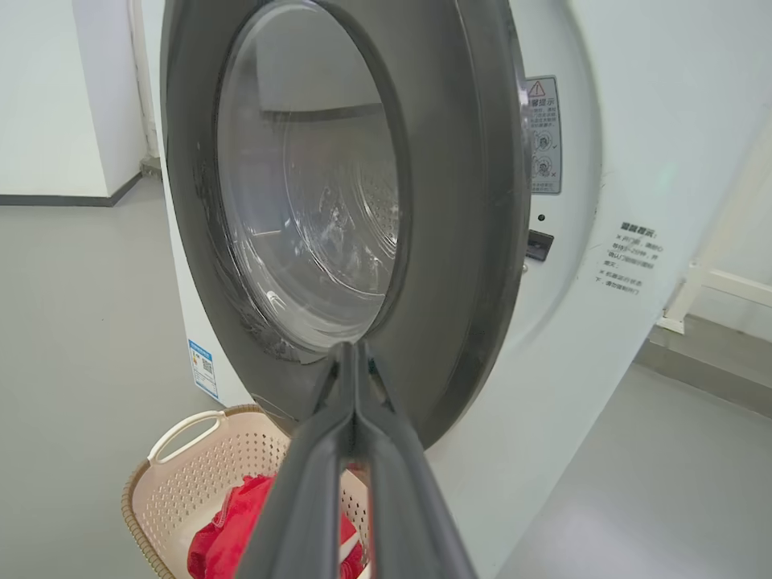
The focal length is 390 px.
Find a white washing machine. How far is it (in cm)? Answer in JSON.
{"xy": [449, 170], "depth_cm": 19.2}
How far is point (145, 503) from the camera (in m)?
0.46
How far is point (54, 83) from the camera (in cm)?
132.6
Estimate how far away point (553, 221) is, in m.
0.29
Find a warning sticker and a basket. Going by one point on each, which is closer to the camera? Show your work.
Warning sticker: at (543, 93), depth ≈ 26.8 cm
Basket: at (182, 483), depth ≈ 50.8 cm
Depths: 26.8 < 50.8
Closer to the camera: warning sticker
